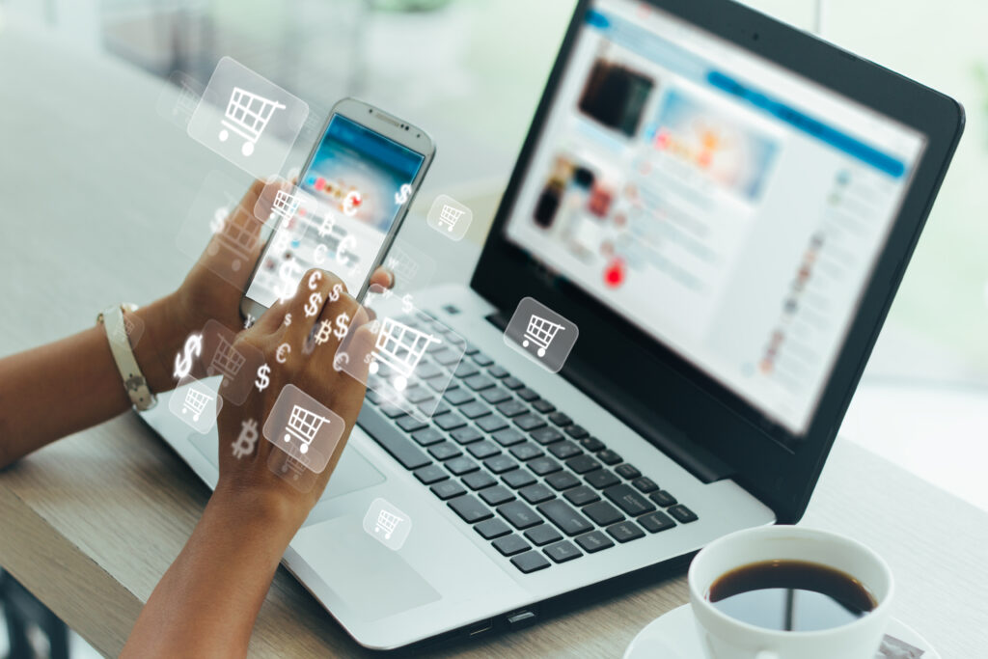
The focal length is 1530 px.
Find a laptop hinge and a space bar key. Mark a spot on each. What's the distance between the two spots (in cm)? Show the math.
Laptop hinge: pixel (640, 418), depth ~ 96.4 cm
Space bar key: pixel (392, 439), depth ~ 93.2 cm
Gap in the image plane ~ 15.4 cm
Depth gap = 96.4 - 93.2 = 3.2 cm
Distance = sqrt(gap in the image plane**2 + depth gap**2) = sqrt(15.4**2 + 3.2**2) = 15.7 cm
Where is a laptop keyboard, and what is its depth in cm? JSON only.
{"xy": [518, 462], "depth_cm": 91.8}
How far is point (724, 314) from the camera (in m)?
0.914
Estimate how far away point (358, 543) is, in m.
0.855
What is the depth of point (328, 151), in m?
0.976
